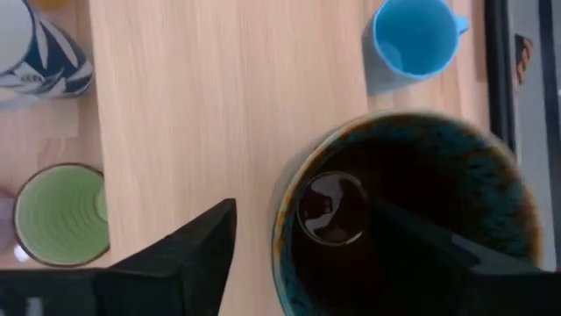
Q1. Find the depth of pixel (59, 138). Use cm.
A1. 33.3cm

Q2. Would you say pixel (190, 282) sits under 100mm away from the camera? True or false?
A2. true

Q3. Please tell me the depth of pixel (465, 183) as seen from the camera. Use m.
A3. 0.126m

